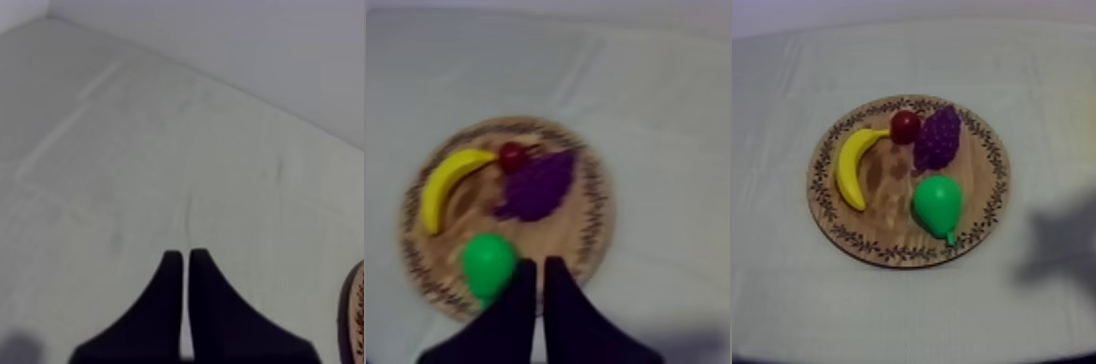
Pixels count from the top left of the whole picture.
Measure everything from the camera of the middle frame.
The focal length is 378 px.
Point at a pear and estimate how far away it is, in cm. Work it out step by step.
Pixel: (489, 263)
Edges: (467, 285), (510, 242)
Size in the image = √((510 - 467)² + (285 - 242)²) = 61 px
True size ≈ 7.2 cm
Depth = focal length · true size / size in the image = 378 · 7.2 / 61 = 44.6 cm
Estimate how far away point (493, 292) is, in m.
0.411
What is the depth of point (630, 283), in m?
0.419
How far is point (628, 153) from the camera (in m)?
0.499
